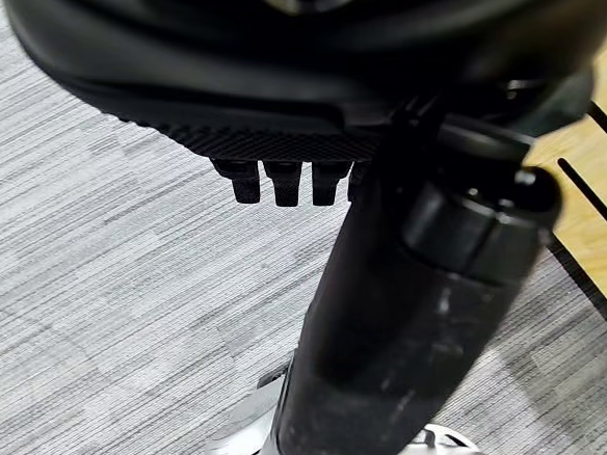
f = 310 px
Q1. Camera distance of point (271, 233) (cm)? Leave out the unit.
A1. 68.7

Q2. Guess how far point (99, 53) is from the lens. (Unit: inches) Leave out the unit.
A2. 1.8

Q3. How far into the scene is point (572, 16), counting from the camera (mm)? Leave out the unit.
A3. 42

